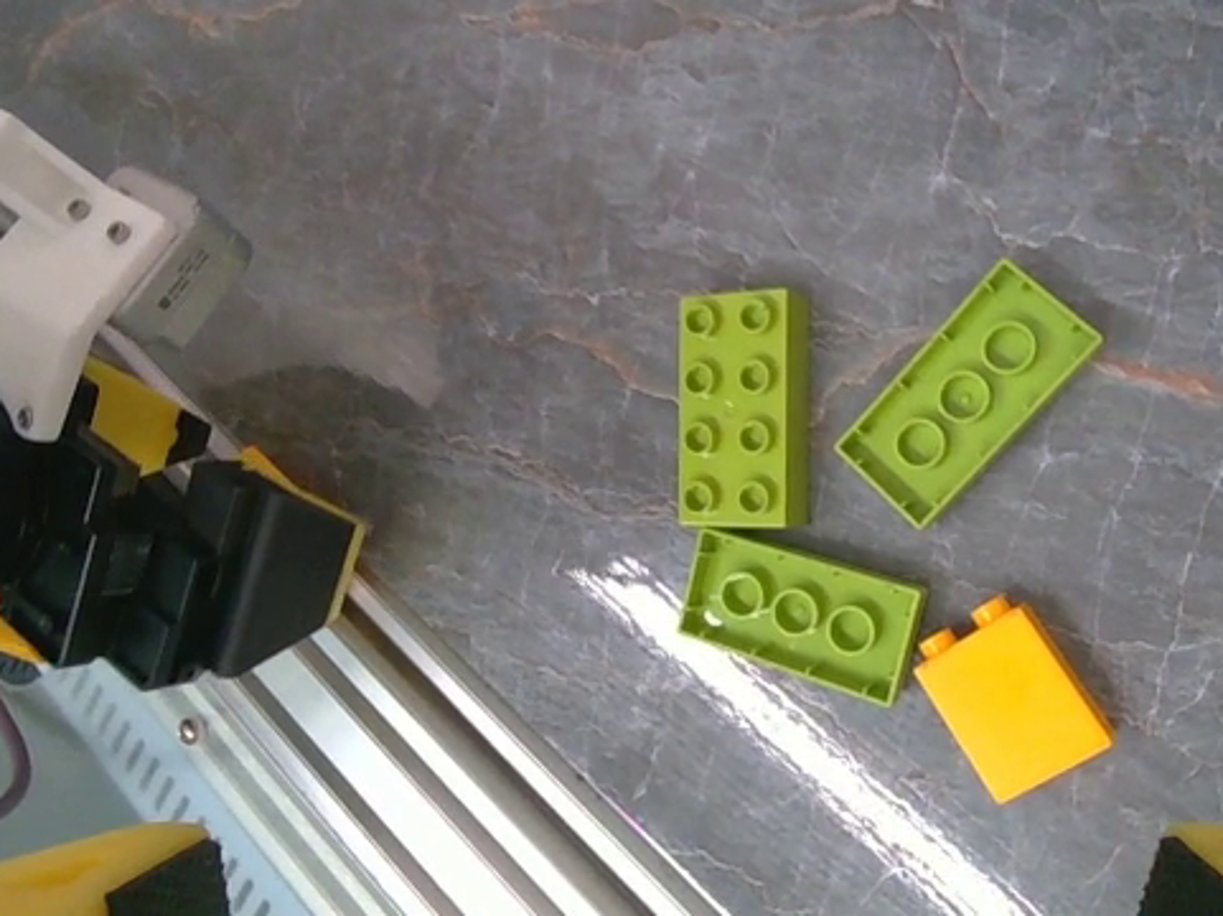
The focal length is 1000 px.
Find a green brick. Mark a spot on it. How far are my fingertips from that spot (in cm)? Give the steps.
Where the fingertips would meet: at (683, 869), depth ≈ 9.3 cm
Green brick: at (1005, 352), depth ≈ 24.9 cm
Ahead = object depth − fingertip depth = 24.9 − 9.3 = 15.6 cm
Right of the fingertips ≈ 8.1 cm
Down from the fingertips ≈ -7.1 cm
Total distance = √(ahead² + right² + down²) = √(15.6² + 8.1² + (-7.1)²) = 19.0 cm
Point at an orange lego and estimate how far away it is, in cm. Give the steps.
Location: (1015, 708)
Opposite edges: (968, 634), (1058, 773)
Apparent size = √((1058 − 968)² + (773 − 634)²) = 166 px
True size ≈ 3.8 cm
Depth = focal length × true size ÷ apparent size = 1000 × 3.8 ÷ 166 = 22.9 cm
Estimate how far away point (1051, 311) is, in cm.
24.3
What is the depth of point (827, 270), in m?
0.277
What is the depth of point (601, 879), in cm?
31.1
